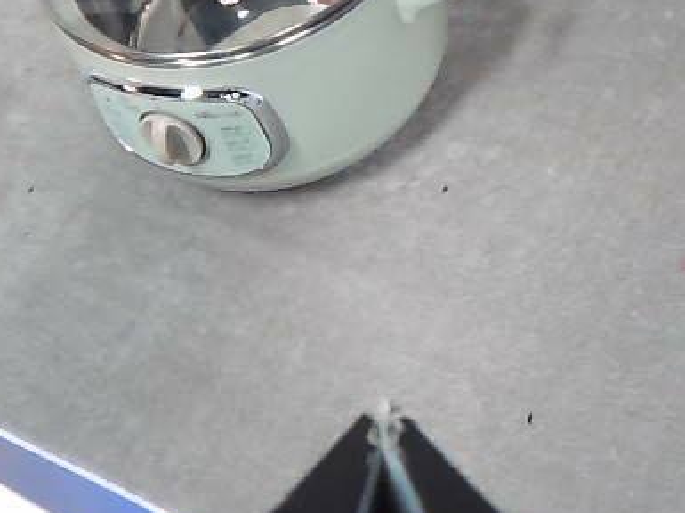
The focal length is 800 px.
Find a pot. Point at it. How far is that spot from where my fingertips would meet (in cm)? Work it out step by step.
Where the fingertips would meet: at (390, 432), depth ≈ 13.4 cm
Pot: at (244, 2), depth ≈ 56.7 cm
Forward = object depth − fingertip depth = 56.7 − 13.4 = 43.3 cm
Right of the fingertips ≈ -10.3 cm
Down from the fingertips ≈ -22.0 cm
Straight-line distance = √(forward² + right² + down²) = √(43.3² + (-10.3)² + (-22.0)²) = 49.6 cm
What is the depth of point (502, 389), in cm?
45.1
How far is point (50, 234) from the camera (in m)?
0.55
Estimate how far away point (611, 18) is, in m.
0.57
